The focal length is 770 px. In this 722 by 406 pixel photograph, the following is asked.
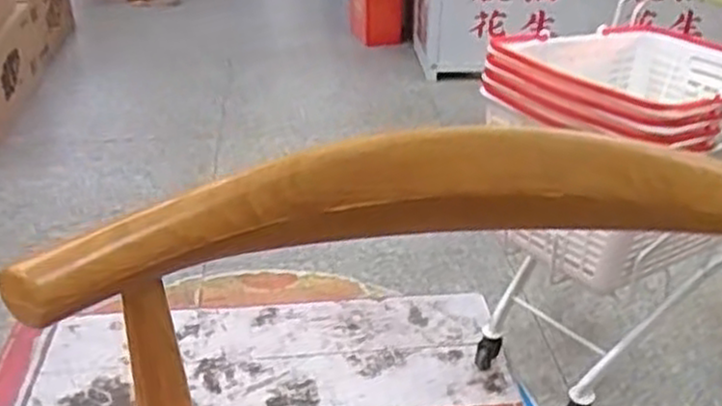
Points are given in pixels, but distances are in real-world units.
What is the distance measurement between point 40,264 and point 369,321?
1083 mm

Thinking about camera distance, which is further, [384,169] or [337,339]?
[337,339]

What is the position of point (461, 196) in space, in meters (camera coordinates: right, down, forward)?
(0.059, -0.004, 0.446)

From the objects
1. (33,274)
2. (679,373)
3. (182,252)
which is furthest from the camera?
(679,373)

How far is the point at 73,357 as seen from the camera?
132.8 centimetres

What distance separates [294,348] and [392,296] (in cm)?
22.8

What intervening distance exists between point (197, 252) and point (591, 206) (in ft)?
0.750

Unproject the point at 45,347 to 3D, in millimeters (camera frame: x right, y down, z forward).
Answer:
(-533, 245, 1334)

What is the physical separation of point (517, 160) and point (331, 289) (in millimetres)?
1093

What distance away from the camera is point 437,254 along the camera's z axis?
5.215 feet

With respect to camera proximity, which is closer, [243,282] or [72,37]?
[243,282]

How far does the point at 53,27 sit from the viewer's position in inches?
95.71

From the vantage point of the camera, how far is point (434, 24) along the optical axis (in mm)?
2343

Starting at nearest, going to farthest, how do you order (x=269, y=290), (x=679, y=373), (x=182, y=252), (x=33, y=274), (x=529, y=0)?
(x=33, y=274)
(x=182, y=252)
(x=679, y=373)
(x=269, y=290)
(x=529, y=0)

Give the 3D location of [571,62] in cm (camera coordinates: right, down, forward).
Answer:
(32.6, -21.8, 116.9)

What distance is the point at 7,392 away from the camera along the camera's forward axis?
125.7 centimetres

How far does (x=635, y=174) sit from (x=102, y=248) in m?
0.288

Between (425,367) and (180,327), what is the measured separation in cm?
44.6

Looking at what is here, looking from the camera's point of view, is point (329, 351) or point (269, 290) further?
point (269, 290)

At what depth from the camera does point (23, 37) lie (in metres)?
2.065

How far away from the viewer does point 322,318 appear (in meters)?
1.430

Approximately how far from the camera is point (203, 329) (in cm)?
138.8

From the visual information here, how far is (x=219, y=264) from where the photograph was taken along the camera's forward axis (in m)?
1.516
